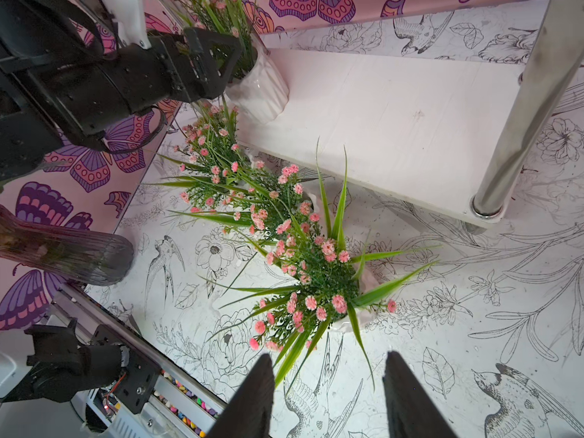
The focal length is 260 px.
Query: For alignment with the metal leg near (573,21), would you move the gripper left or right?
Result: Right
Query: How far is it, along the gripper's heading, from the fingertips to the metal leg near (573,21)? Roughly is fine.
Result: 75 mm
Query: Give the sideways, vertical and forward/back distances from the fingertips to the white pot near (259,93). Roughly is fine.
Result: 111 mm left / 78 mm up / 385 mm forward
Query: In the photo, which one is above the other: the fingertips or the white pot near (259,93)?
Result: The white pot near (259,93)
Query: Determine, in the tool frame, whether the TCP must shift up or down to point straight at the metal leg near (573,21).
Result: Up
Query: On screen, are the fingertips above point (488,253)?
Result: No
